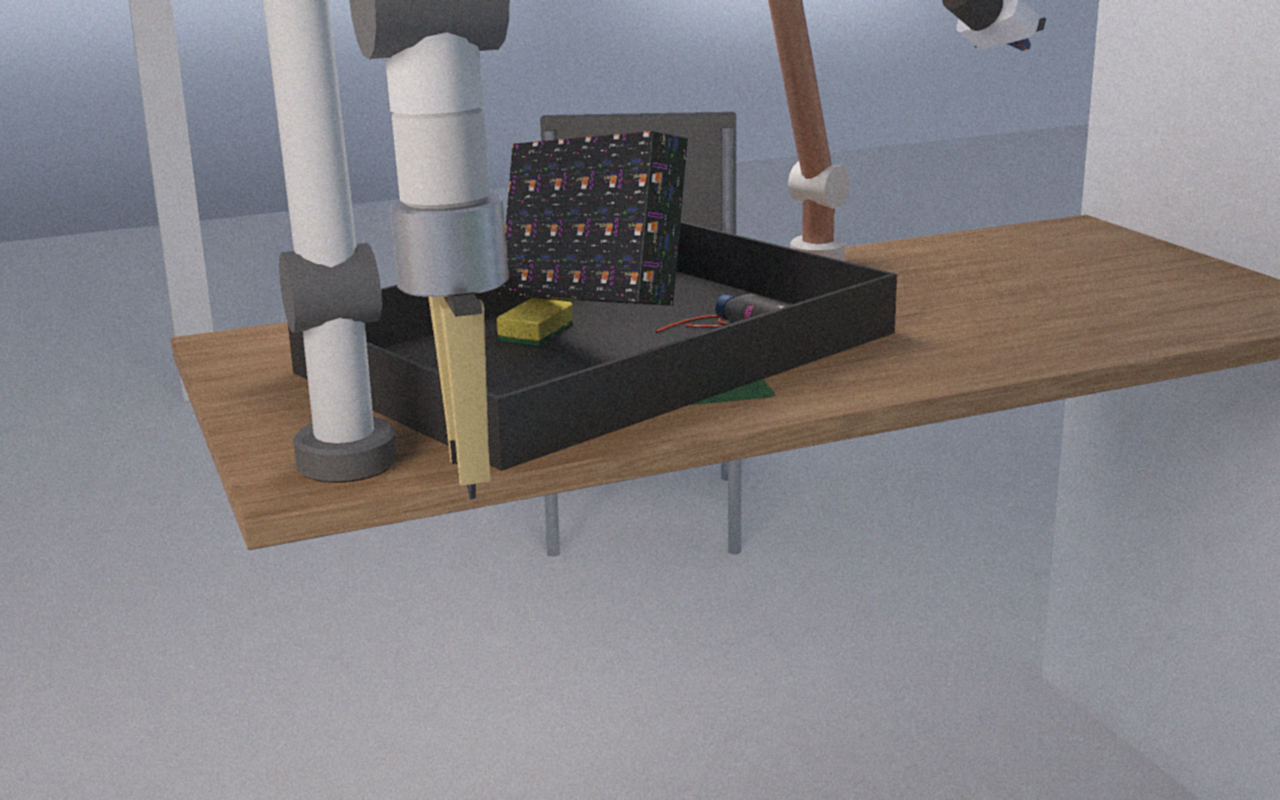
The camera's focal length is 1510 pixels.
The distance between the camera and the sponge located at (535,321) comes out to 1.81 m.
Straight-line distance, the surface at (865,784) to the sponge located at (535,321): 1.03 m.
Measured point to point, the box located at (596,218) and the surface at (378,468) are 0.44 m apart.
Of the pair the surface at (922,613) and the box located at (596,218), the one farther out is the surface at (922,613).
